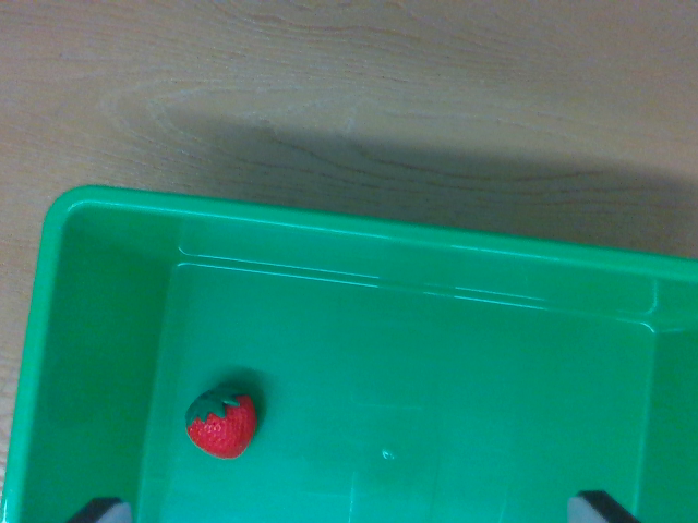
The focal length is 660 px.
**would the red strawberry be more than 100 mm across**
No

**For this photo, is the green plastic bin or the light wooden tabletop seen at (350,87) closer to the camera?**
The green plastic bin

